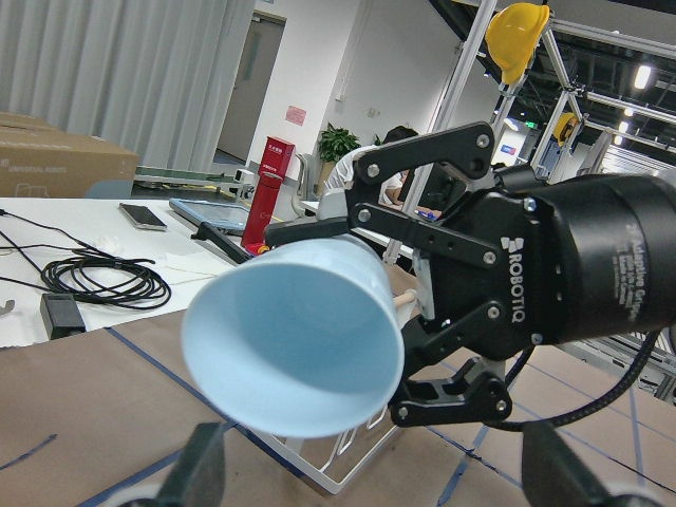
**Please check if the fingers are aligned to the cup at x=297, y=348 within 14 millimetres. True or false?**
false

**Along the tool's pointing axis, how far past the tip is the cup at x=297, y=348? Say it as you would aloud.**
fifty-seven millimetres

